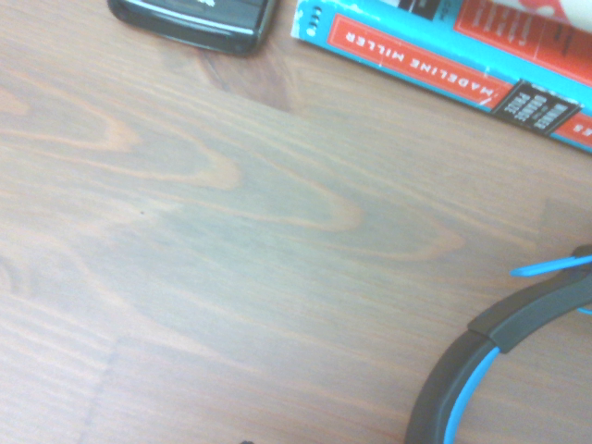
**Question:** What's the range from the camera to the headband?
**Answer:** 168 mm.

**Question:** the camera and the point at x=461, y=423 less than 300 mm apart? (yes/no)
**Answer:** Yes.

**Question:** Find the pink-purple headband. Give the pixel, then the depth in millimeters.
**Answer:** I don't see a pink-purple headband.

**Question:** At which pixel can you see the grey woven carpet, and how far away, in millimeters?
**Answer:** I'd need a view that shows the grey woven carpet, and this one doesn't.

